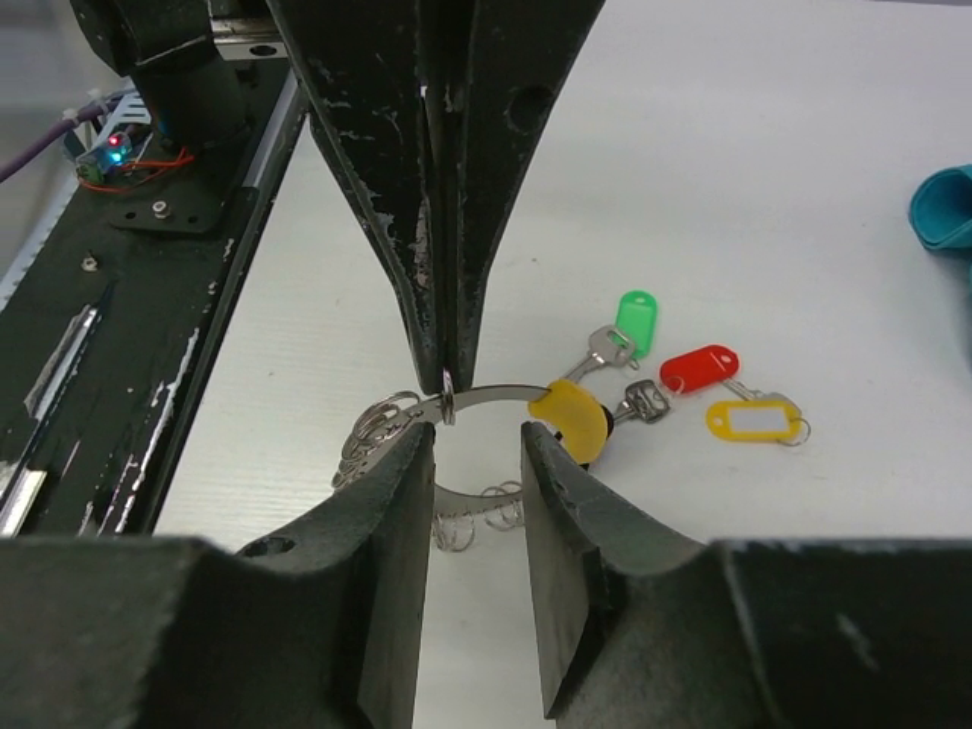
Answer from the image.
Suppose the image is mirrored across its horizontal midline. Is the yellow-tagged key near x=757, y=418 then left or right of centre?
right
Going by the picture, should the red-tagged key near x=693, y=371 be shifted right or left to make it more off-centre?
right
